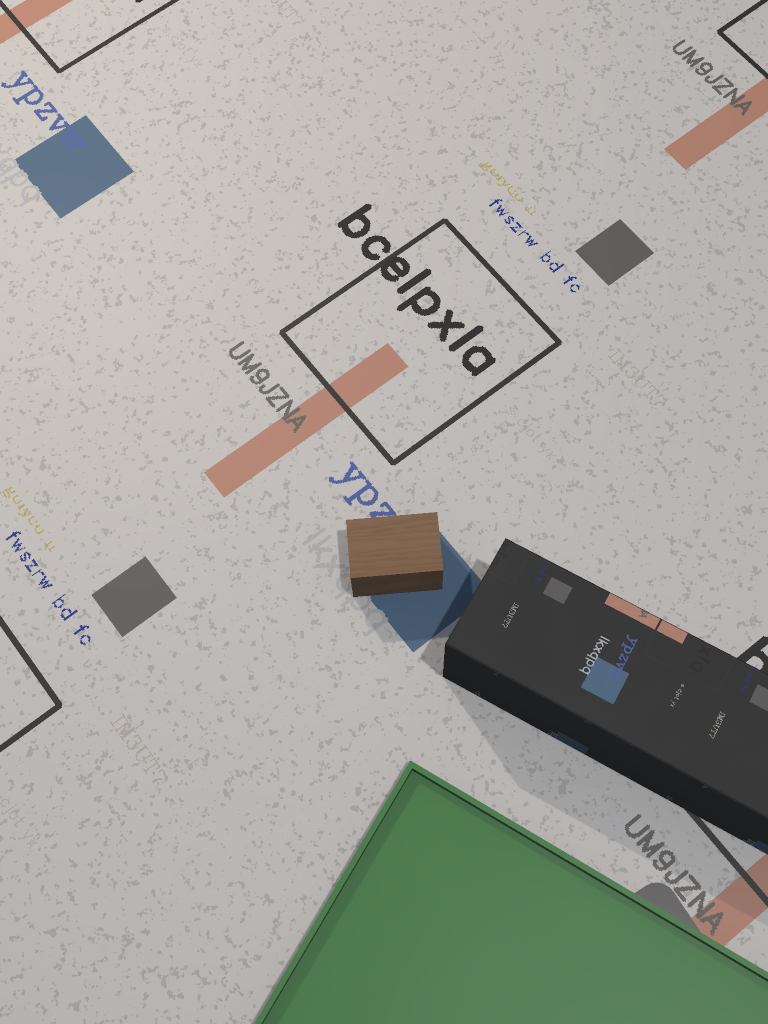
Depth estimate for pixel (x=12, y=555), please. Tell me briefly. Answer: Looks like 77.4cm.
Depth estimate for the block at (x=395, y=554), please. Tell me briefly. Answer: Looks like 73.3cm.
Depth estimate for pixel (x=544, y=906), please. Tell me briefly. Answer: Looks like 69.5cm.
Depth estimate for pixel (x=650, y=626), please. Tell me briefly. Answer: Looks like 67.9cm.
